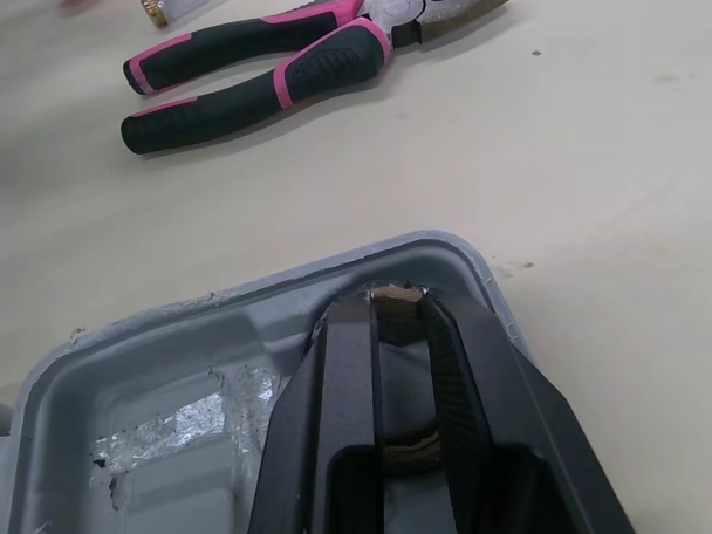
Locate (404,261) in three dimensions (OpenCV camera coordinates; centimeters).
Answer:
(1.3, -0.1, 11.9)

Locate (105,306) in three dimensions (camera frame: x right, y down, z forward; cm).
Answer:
(-8.2, 1.3, 15.0)

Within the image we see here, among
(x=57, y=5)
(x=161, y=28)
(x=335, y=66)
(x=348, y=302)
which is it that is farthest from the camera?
(x=57, y=5)

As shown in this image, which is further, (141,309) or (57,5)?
(57,5)

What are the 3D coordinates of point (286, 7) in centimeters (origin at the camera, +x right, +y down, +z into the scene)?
(-3.5, -12.9, 22.6)

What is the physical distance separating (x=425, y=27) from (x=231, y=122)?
84 mm

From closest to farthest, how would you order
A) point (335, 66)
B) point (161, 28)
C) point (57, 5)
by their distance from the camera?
point (335, 66)
point (161, 28)
point (57, 5)

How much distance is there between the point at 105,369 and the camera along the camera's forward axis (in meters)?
0.122

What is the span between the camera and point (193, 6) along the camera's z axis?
0.226m

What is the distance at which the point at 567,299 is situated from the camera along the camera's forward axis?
12.8 centimetres

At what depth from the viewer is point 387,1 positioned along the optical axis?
0.613 ft

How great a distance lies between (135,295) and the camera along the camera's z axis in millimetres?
151

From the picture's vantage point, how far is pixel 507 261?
13.7 centimetres

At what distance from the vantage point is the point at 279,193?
6.49 inches

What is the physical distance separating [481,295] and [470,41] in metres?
0.129

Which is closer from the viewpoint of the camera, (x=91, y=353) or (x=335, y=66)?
(x=91, y=353)

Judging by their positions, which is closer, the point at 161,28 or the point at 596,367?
the point at 596,367

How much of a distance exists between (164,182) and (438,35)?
0.123 meters

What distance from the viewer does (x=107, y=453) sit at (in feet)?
0.397

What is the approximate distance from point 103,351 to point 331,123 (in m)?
0.113

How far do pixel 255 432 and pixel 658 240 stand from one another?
12.5 cm

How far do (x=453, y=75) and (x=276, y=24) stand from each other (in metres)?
0.074

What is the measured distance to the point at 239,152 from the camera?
0.587 feet
